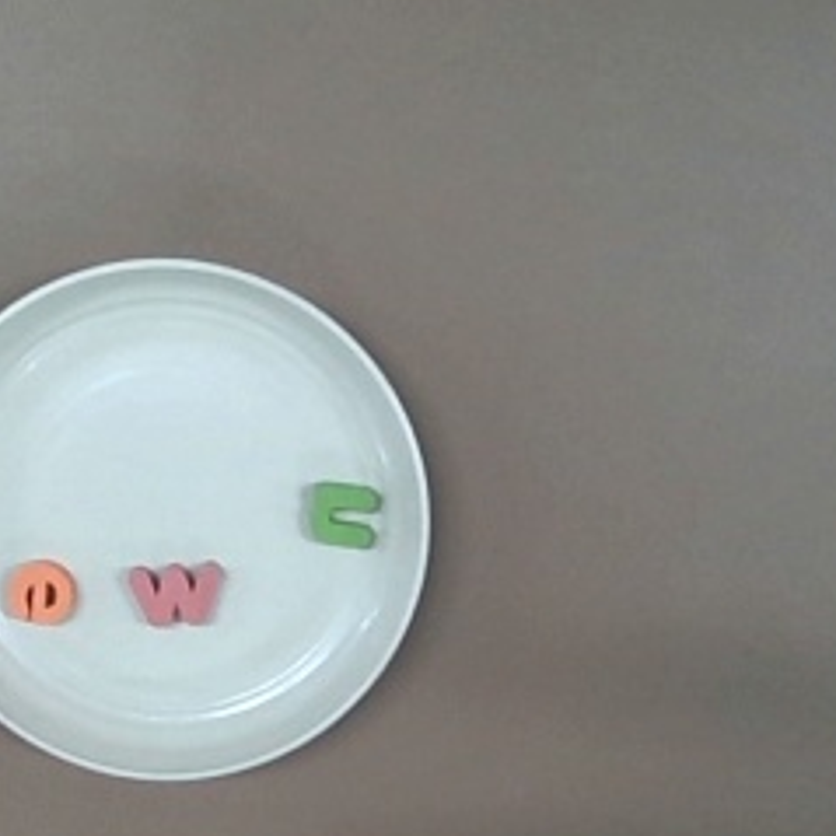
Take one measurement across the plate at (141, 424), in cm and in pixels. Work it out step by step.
True size ≈ 19.9 cm
Opposite edges: (166, 260), (166, 778)
Size in the image = 778 - 260 = 518 px
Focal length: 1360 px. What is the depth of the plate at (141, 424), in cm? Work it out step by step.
Distance from the camera = focal length × true size / size in the image = 1360 × 19.9 / 518 = 52.2 cm
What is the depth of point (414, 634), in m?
0.538
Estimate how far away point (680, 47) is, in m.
0.483
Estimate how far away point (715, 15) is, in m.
0.480
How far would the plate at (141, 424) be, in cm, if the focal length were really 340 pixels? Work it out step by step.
Distance from the camera = focal length × true size / size in the image = 340 × 19.9 / 518 = 13.1 cm
